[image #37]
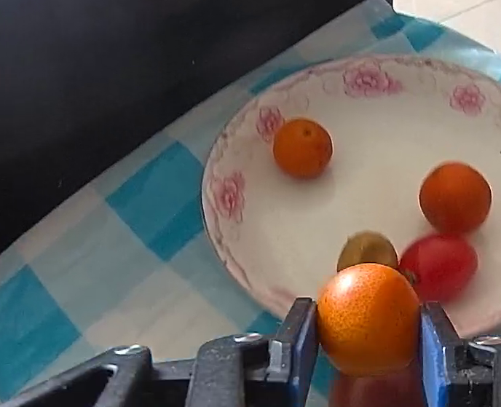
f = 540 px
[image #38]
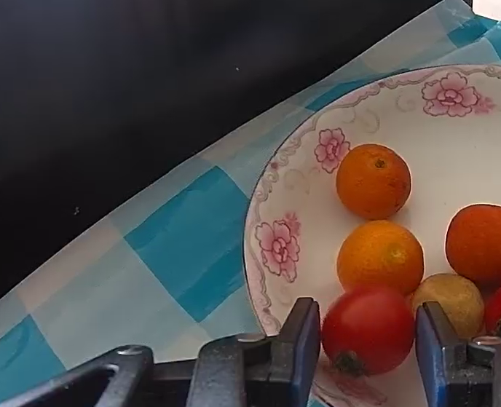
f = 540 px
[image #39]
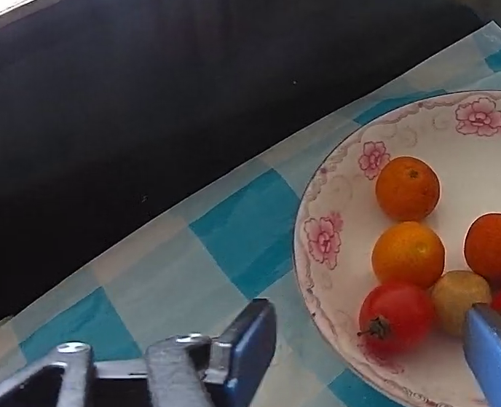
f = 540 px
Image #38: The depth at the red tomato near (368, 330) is 6 in.
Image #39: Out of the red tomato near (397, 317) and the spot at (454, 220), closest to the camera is the red tomato near (397, 317).
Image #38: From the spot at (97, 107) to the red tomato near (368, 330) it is 6 in.
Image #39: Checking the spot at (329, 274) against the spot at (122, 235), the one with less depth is the spot at (329, 274).
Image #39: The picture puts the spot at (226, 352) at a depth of 4 in.
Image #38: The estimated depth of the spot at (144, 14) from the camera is 9 in.
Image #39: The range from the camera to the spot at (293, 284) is 10 in.
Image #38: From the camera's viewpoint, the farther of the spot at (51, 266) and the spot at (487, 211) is the spot at (51, 266).
